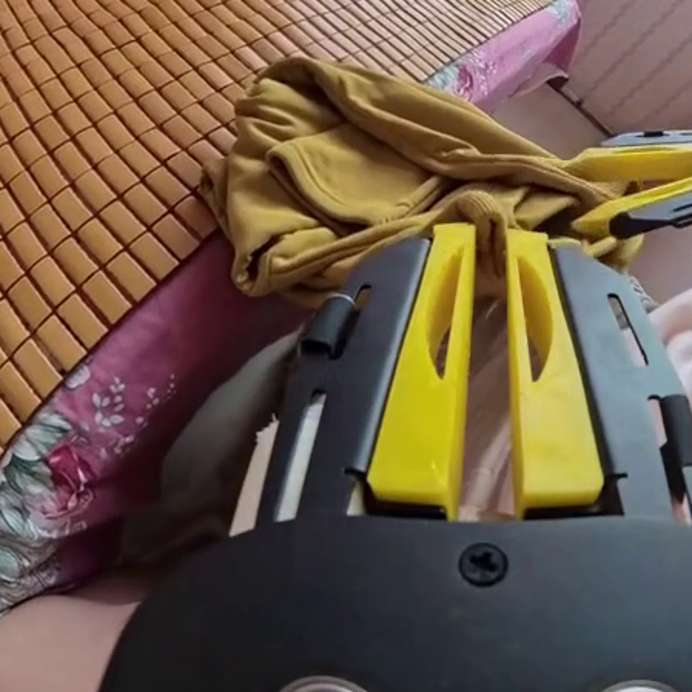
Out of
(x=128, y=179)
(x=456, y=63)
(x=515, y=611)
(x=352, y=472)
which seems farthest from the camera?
(x=456, y=63)

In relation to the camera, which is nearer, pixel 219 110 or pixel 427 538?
pixel 427 538

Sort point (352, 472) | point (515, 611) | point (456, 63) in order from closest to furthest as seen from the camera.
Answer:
1. point (515, 611)
2. point (352, 472)
3. point (456, 63)

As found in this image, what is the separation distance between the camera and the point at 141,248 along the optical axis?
32.9cm

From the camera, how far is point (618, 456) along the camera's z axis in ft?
0.202

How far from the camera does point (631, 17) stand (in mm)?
1021

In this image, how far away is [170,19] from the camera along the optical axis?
1.295 feet

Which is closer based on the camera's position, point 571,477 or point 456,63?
point 571,477

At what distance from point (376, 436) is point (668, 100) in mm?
1892

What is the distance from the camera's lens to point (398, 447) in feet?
0.243

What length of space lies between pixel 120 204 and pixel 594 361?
1.198ft

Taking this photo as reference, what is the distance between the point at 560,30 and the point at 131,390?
3.483 ft

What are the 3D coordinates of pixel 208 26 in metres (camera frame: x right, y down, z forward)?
(-0.184, -0.333, 0.405)

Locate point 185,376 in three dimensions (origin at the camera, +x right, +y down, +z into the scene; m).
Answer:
(-0.131, 0.029, 0.359)

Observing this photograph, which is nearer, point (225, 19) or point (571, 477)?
point (571, 477)

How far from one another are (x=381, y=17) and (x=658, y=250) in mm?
1231

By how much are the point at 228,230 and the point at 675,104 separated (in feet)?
5.857

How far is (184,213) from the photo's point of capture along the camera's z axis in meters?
0.346

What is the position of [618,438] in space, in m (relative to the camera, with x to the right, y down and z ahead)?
(0.044, 0.018, 0.064)

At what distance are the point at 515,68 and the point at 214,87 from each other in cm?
55.0

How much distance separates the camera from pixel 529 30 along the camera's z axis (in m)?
0.627

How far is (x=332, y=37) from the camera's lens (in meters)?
0.452

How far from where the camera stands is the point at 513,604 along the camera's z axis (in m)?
0.049
